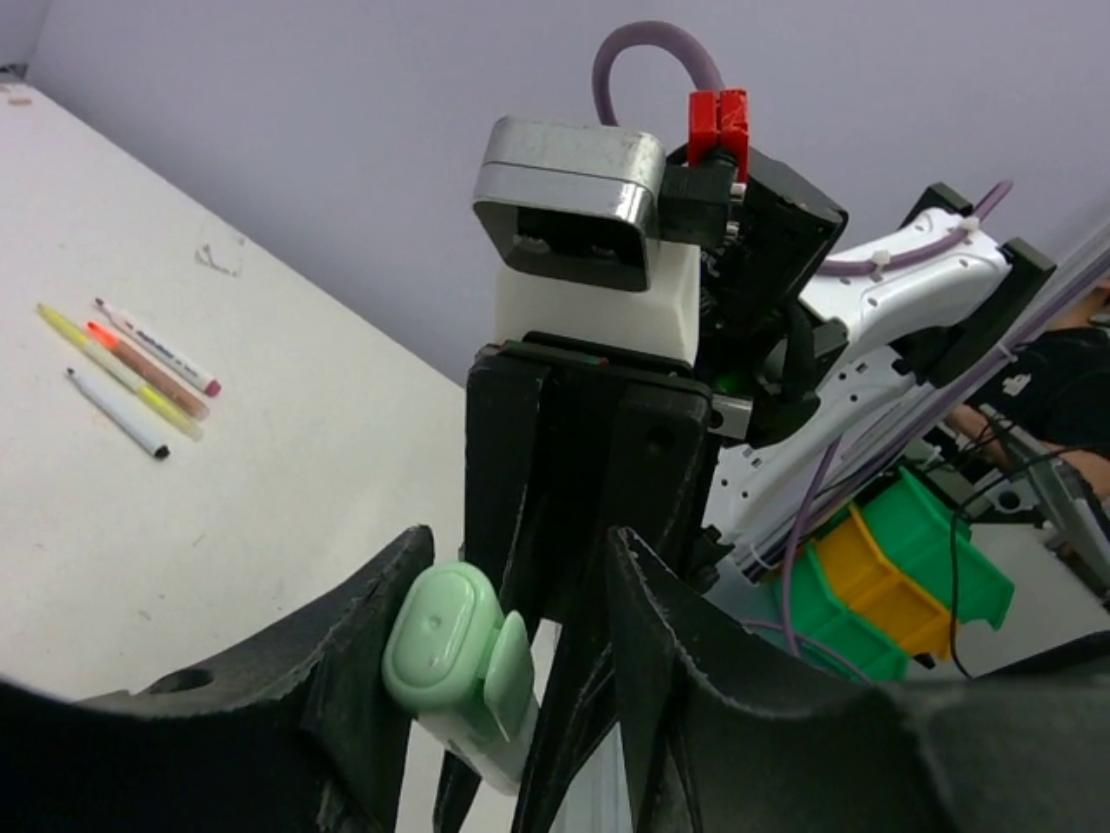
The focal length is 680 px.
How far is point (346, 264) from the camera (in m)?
0.800
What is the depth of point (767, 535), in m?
0.849
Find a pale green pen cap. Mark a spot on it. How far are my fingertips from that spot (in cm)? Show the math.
Where the fingertips would meet: pixel (528, 533), depth: about 14.8 cm
Pale green pen cap: pixel (457, 660), depth: about 10.1 cm
Forward = object depth - fingertip depth = 10.1 - 14.8 = -4.7 cm
Right of the fingertips: about -0.8 cm
Down from the fingertips: about 1.1 cm
Straight-line distance = sqrt(forward^2 + right^2 + down^2) = sqrt((-4.7)^2 + (-0.8)^2 + 1.1^2) = 4.9 cm
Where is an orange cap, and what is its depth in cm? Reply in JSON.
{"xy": [101, 334], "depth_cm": 49.0}
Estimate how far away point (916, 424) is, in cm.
78.4
